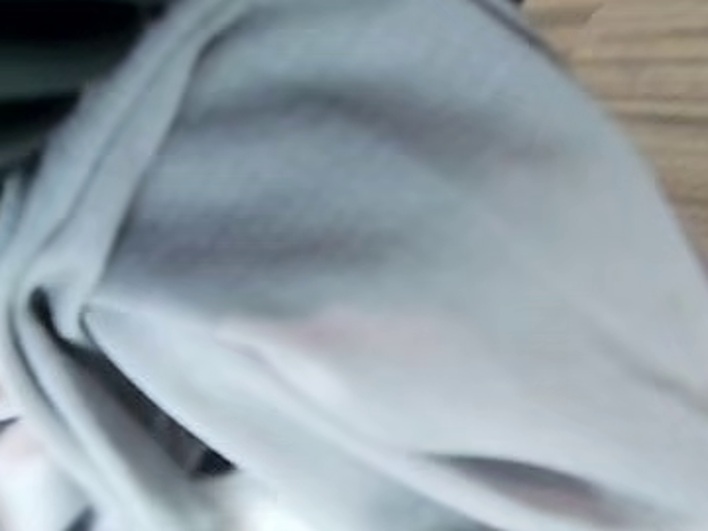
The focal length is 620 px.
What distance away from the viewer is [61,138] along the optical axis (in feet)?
0.22

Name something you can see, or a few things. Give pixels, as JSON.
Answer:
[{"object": "grey cloth", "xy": [396, 290]}]

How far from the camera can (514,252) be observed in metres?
0.09

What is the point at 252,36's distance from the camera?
0.233ft

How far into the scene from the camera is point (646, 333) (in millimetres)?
103

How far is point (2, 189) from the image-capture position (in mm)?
70

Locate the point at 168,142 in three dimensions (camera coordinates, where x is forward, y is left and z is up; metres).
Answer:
(0.072, 0.022, 0.015)

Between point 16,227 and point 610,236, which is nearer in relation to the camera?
point 16,227

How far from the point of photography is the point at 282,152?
74 millimetres

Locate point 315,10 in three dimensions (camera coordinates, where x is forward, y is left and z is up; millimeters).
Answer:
(72, 5, 29)

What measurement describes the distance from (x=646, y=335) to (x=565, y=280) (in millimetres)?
19

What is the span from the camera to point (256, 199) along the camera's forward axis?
0.242 ft

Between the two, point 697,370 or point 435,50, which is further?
point 697,370

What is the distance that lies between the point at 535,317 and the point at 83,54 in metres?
0.07

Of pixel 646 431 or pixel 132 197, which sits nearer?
pixel 132 197

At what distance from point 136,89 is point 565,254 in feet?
0.20

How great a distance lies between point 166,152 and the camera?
72 mm
